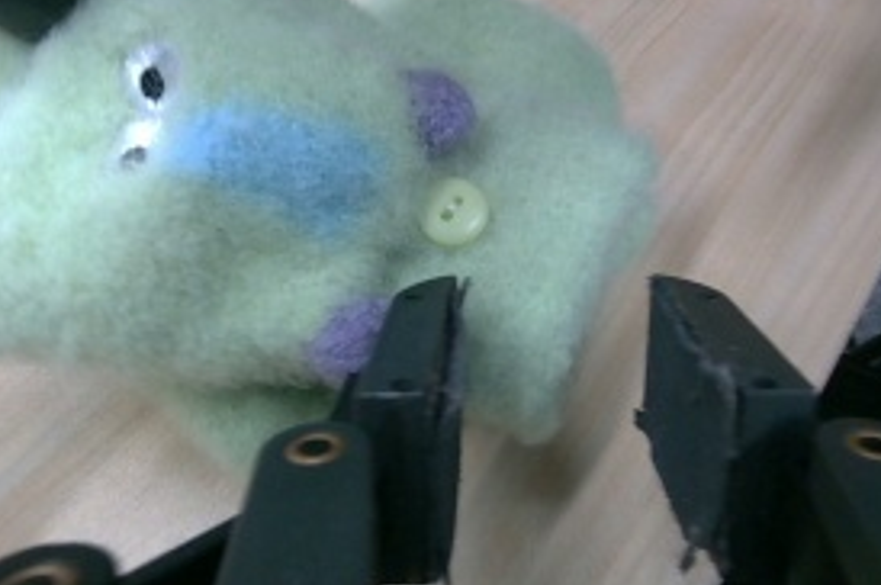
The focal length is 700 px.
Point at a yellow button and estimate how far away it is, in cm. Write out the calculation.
Pixel: (458, 213)
Opposite edges: (430, 237), (478, 190)
Apparent span = √((478 − 430)² + (237 − 190)²) = 67 px
Real span ≈ 1.2 cm
Depth = focal length × real span / apparent span = 700 × 1.2 / 67 = 12.5 cm
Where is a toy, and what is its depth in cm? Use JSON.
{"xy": [262, 146], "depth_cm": 9.6}
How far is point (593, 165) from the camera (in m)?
0.13
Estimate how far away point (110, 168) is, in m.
0.10
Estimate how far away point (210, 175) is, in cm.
9.4
